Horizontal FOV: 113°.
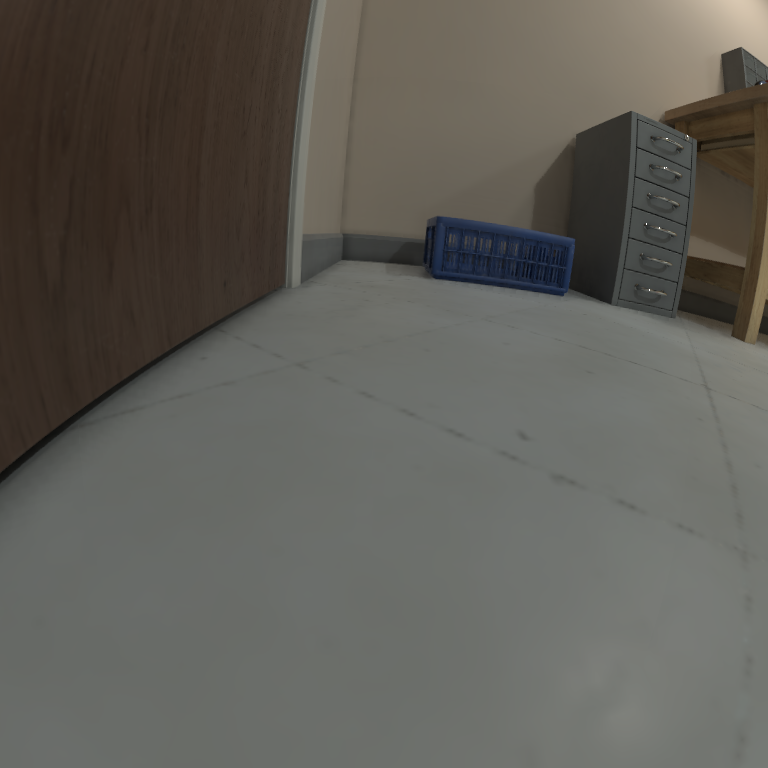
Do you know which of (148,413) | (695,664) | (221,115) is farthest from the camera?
(221,115)

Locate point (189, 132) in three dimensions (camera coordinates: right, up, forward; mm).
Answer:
(-171, 221, 264)

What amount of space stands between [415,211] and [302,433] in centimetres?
129.4

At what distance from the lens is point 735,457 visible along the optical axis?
0.21 meters

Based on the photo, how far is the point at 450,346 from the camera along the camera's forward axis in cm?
40.6

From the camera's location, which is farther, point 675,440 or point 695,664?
point 675,440

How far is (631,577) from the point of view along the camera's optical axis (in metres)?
0.12

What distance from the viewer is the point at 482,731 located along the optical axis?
7.2cm

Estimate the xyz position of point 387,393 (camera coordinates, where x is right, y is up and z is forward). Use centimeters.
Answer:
(0.2, -0.7, 27.8)

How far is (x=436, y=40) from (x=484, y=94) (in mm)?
288

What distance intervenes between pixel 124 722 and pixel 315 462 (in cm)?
14.5

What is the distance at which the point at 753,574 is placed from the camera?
0.11 meters

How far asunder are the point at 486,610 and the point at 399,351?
0.927 ft

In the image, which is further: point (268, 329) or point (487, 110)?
point (487, 110)

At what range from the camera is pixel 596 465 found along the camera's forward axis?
203mm

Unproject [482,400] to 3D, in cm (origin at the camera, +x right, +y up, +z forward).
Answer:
(7.2, -1.2, 28.0)

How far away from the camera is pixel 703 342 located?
0.69 m

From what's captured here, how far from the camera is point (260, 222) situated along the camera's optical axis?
50.1cm

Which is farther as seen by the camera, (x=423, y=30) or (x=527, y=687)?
(x=423, y=30)

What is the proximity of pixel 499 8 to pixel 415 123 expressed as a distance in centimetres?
66.4

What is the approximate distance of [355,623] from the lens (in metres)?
0.11

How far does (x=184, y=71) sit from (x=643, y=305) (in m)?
1.26

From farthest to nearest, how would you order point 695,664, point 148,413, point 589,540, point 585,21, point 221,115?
point 585,21 > point 221,115 > point 148,413 > point 589,540 > point 695,664
